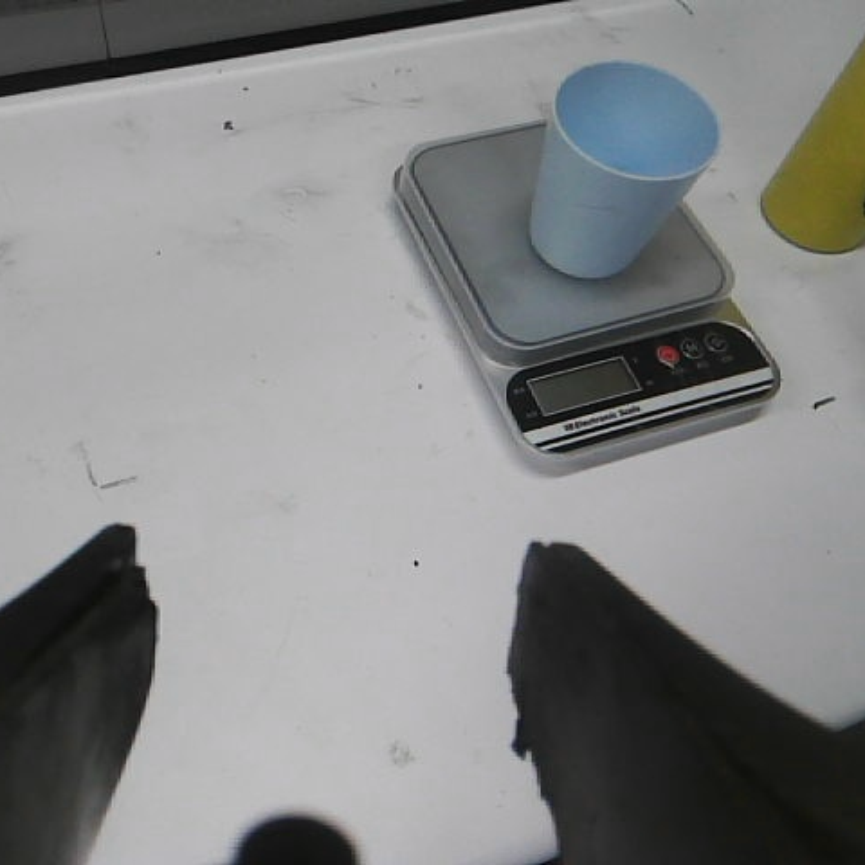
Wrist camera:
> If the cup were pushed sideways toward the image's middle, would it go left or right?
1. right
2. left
2
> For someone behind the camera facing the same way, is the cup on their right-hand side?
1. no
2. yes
2
